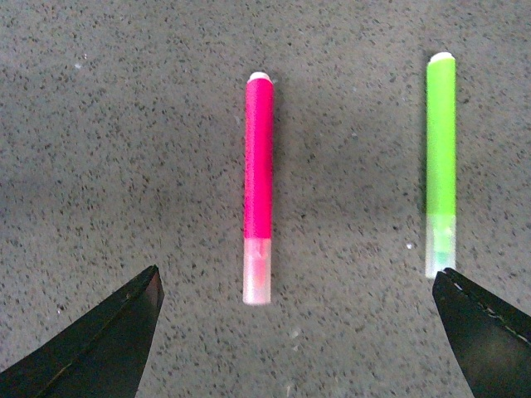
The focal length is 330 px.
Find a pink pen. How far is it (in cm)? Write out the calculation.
Position in the image: (259, 93)
Endpoints: (256, 304), (260, 72)
Size in the image = sqrt((260 - 256)**2 + (304 - 72)**2) = 232 px
Physical size ~ 12.7 cm
Depth = focal length * physical size / size in the image = 330 * 12.7 / 232 = 18.1 cm
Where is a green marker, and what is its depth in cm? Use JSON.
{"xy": [441, 65], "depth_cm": 18.4}
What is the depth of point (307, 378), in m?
0.177
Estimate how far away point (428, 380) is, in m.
0.176
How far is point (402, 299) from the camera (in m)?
0.181
